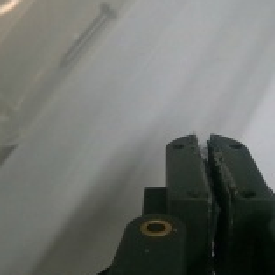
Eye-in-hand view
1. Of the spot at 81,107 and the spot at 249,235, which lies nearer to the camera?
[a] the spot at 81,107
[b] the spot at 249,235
b
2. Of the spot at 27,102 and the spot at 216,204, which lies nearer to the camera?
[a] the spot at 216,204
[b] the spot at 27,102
a
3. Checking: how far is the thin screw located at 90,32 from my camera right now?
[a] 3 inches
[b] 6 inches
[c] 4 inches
b
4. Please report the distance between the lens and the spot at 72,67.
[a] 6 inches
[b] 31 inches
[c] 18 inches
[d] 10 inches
a
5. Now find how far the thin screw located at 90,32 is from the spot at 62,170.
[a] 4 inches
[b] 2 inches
b
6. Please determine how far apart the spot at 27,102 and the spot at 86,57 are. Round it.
1 inch.
